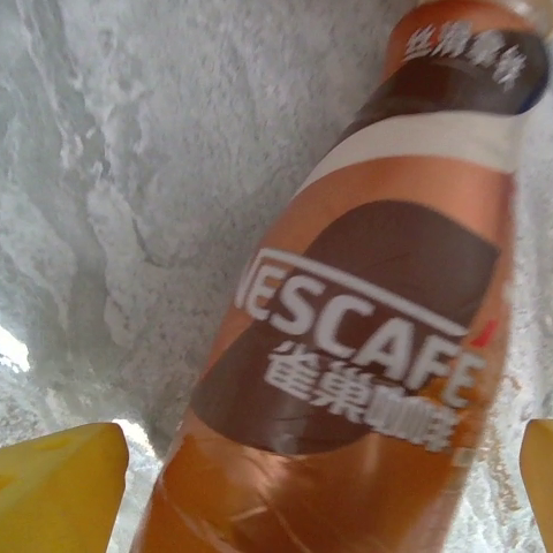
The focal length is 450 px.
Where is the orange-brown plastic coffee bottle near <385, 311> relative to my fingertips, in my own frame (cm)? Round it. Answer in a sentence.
To bring the fingertips to the orange-brown plastic coffee bottle near <385, 311>, the gripper must move 1 cm to the right, 4 cm up and 1 cm back.

